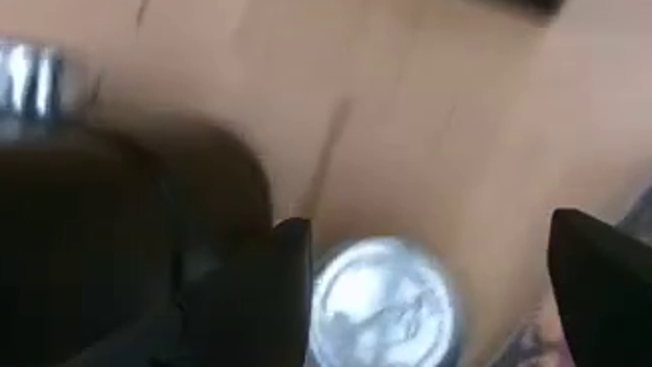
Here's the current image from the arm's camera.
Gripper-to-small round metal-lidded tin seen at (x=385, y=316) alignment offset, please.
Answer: The offset is 0.7 cm to the left and 5.8 cm down.
